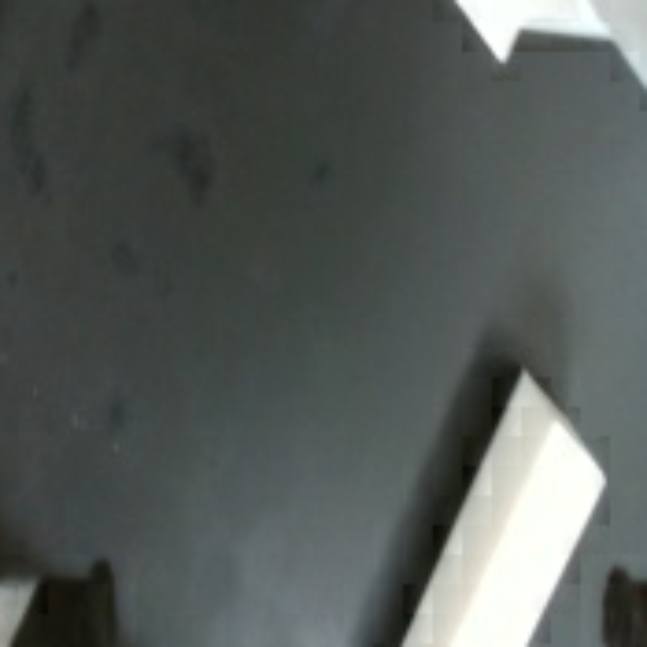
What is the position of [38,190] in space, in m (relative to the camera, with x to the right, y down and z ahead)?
(-0.099, -0.026, 0.203)

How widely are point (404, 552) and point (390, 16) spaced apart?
114 millimetres

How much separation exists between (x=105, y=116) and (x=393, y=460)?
12.5 centimetres

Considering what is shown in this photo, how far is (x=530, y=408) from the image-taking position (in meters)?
0.207

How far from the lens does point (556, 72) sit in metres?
0.202

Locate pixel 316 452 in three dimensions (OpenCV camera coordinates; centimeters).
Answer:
(-0.3, 2.8, 22.3)

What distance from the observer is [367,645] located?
0.776ft

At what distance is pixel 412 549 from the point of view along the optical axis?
0.230m

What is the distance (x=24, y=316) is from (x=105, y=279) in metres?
0.030

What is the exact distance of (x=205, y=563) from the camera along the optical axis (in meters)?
0.229

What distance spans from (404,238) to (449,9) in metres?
0.046

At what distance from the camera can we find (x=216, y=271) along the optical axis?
0.210 meters

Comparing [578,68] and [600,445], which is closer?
[578,68]

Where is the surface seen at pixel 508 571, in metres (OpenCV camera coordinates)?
(0.062, 0.047, 0.198)

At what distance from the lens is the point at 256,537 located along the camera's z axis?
0.227 metres

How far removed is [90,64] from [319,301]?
91 millimetres

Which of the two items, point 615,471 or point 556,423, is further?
point 615,471

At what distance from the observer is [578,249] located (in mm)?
213

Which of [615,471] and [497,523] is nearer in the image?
[497,523]

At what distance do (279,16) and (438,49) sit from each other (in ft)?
0.179

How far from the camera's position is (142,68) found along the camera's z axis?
7.78 inches
